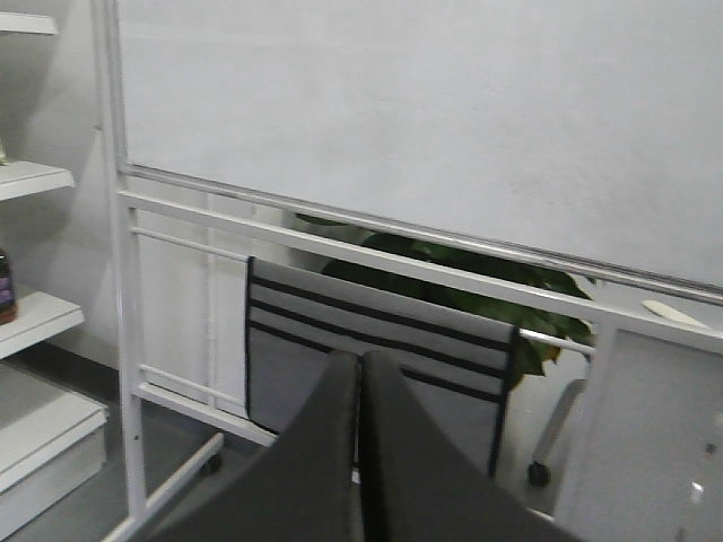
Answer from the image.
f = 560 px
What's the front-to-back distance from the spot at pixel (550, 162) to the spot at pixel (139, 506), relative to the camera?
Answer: Relative to the camera, the spot at pixel (139, 506) is deeper than the spot at pixel (550, 162) by 52.0 cm.
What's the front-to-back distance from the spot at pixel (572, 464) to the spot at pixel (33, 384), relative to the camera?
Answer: Relative to the camera, the spot at pixel (33, 384) is deeper than the spot at pixel (572, 464) by 65.6 cm.
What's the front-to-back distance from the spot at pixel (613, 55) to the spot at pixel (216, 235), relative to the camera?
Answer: Relative to the camera, the spot at pixel (216, 235) is deeper than the spot at pixel (613, 55) by 66.8 cm.
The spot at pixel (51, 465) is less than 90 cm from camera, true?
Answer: No.
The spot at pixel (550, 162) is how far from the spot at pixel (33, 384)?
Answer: The spot at pixel (33, 384) and the spot at pixel (550, 162) sit about 135.6 cm from each other.
